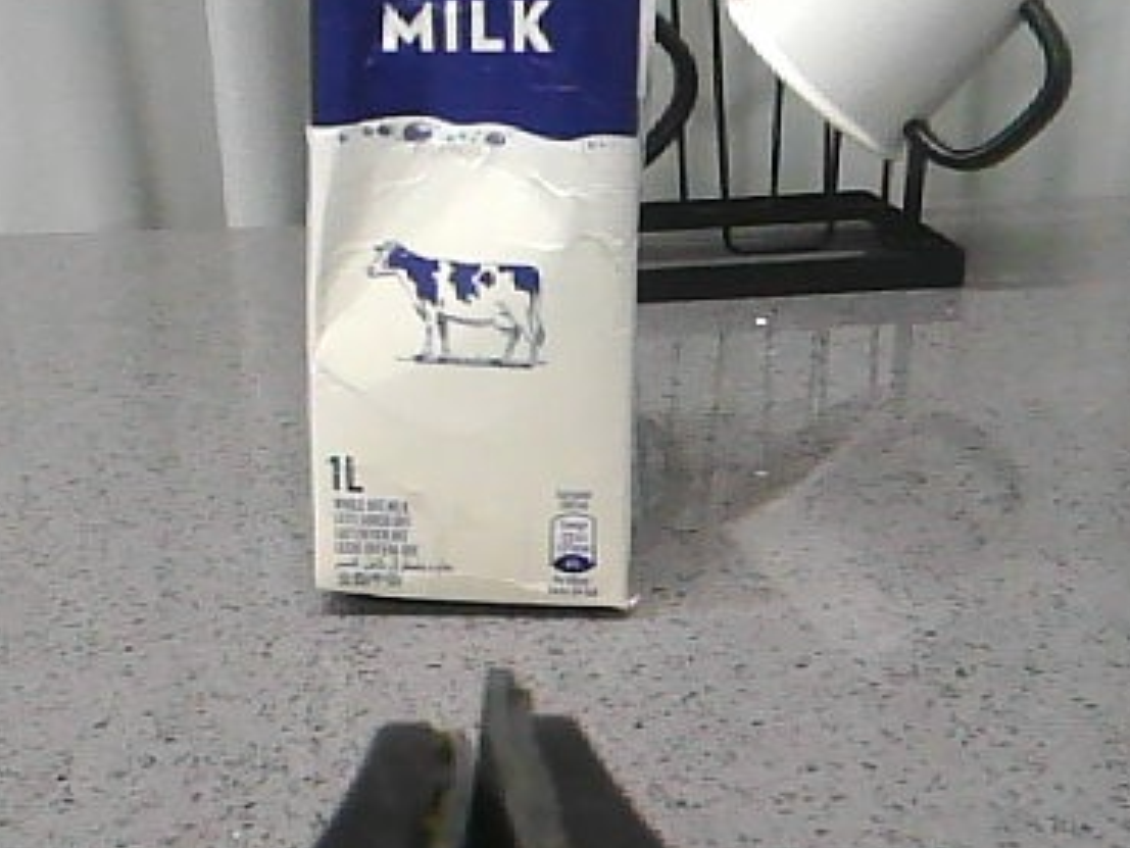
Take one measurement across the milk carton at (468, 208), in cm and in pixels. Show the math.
True size ~ 6.9 cm
Opposite edges: (310, 208), (635, 208)
Size in the image = 635 - 310 = 325 px
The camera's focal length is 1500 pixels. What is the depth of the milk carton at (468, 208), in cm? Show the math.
Depth = focal length * true size / size in the image = 1500 * 6.9 / 325 = 31.8 cm
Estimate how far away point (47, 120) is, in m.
0.766
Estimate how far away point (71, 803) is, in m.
0.289
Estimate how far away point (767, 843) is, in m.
0.267
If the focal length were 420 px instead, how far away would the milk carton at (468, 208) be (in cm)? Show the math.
Depth = focal length * true size / size in the image = 420 * 6.9 / 325 = 8.9 cm
